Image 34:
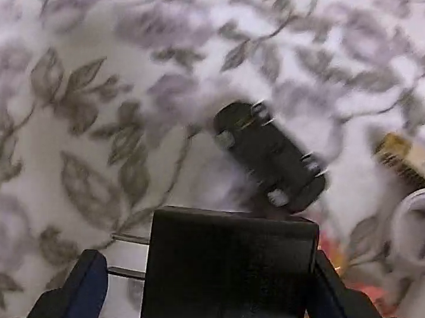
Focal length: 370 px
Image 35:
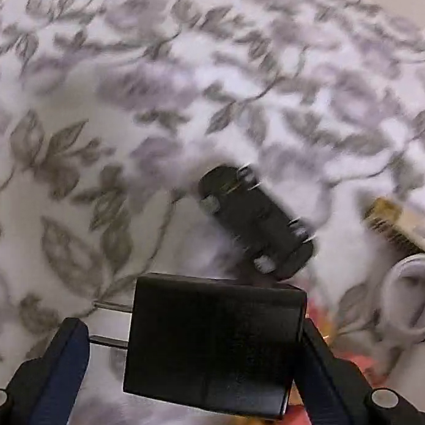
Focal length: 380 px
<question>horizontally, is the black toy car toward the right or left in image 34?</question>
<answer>right</answer>
